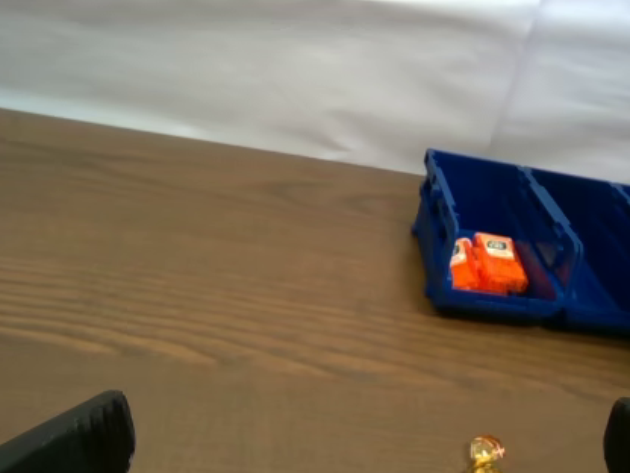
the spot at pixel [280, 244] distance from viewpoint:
45.1 centimeters
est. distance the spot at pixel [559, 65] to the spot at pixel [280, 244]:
36.5 centimeters
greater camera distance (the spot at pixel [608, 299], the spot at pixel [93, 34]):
the spot at pixel [93, 34]
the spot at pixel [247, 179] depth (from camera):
54.9 centimeters
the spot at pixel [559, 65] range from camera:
52.0 centimeters
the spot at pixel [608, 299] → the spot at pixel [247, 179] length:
38.4 centimeters
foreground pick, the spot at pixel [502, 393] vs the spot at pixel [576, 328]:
the spot at pixel [502, 393]
